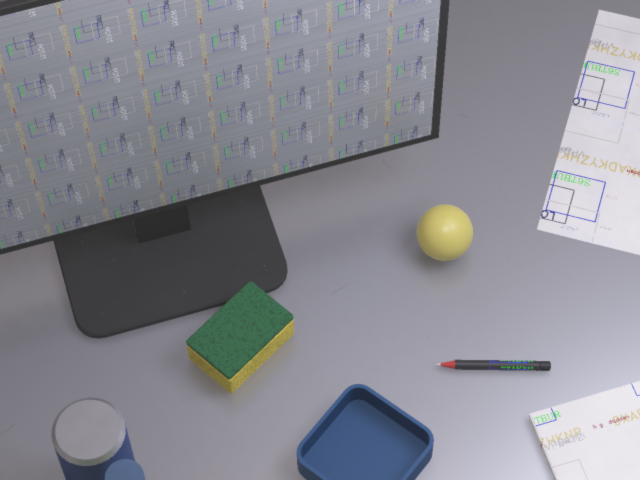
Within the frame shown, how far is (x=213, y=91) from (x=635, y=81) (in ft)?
1.750

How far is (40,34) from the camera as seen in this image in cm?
142.9

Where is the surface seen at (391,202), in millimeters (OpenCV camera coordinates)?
(74, -39, 1797)

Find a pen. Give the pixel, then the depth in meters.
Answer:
(497, 365), 1.689 meters

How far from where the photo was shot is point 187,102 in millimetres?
1569

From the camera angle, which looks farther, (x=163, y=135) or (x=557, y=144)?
(x=557, y=144)

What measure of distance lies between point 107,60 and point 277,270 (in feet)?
1.146

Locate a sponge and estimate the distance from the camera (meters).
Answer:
(240, 337), 1.677 meters

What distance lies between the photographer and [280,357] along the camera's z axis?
1707 mm

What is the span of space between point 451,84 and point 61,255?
1.505ft

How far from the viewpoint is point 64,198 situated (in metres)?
1.638

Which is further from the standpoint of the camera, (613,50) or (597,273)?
(613,50)

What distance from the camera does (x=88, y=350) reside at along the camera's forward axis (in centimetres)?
171.4

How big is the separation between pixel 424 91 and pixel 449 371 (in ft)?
0.900

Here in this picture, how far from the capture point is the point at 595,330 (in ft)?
5.633

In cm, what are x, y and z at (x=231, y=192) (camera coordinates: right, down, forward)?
(-8.8, -4.7, 171.8)

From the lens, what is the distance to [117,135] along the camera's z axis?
62.18 inches

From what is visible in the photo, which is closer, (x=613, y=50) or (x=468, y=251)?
(x=468, y=251)

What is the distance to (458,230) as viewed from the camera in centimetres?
171.9
